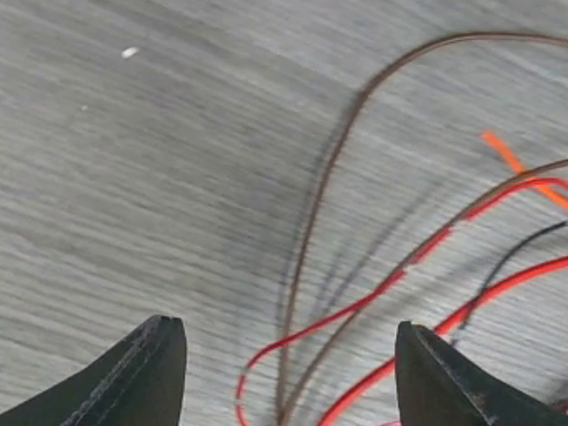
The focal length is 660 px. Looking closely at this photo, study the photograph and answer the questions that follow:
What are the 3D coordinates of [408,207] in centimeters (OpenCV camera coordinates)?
(3.7, -0.2, 19.4)

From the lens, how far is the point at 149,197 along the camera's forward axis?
182 mm

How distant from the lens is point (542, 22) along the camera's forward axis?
0.190 metres

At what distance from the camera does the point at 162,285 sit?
18.7 centimetres

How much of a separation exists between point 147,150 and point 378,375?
0.090 m

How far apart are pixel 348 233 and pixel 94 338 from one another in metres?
0.080

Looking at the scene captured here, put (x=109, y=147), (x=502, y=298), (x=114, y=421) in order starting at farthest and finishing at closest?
(x=502, y=298)
(x=109, y=147)
(x=114, y=421)

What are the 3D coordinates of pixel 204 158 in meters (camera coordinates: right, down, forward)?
(-0.022, -0.015, 0.183)

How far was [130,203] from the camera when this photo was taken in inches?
7.16

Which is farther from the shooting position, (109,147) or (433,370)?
(109,147)

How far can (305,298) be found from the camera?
194 millimetres

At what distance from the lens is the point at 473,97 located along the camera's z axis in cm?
19.1

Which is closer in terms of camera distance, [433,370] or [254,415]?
[433,370]

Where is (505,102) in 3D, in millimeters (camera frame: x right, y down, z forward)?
(65, -32, 192)

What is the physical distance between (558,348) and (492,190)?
60mm

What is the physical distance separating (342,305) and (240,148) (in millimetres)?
56

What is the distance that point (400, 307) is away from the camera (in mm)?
199

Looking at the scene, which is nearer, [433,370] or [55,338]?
[433,370]

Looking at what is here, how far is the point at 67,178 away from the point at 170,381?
0.072 meters

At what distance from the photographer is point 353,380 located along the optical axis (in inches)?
7.93

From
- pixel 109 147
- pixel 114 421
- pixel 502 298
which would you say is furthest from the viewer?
pixel 502 298

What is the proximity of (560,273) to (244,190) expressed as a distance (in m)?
0.104

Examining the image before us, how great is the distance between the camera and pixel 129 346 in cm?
12.1
